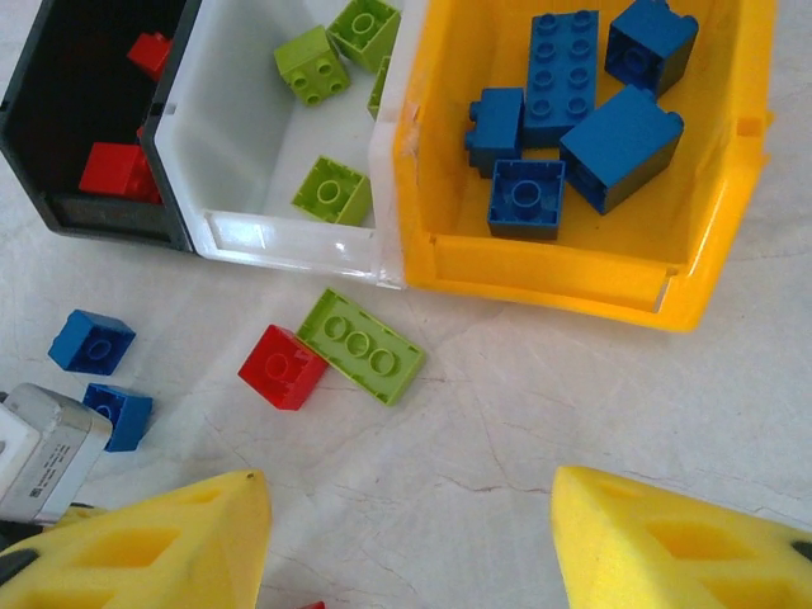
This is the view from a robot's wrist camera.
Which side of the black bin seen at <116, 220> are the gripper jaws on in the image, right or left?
Right.
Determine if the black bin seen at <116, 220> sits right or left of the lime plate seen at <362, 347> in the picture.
Left.
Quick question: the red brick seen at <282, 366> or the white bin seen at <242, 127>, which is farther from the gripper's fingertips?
The white bin.
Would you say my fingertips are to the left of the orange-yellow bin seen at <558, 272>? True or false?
True.
